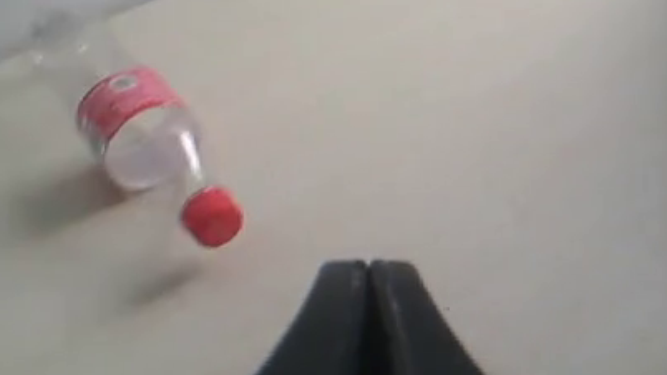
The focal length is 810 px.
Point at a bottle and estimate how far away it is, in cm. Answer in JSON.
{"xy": [135, 125], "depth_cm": 47.7}
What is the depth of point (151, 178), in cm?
50.1
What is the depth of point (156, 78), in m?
0.516
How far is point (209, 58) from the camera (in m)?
0.614
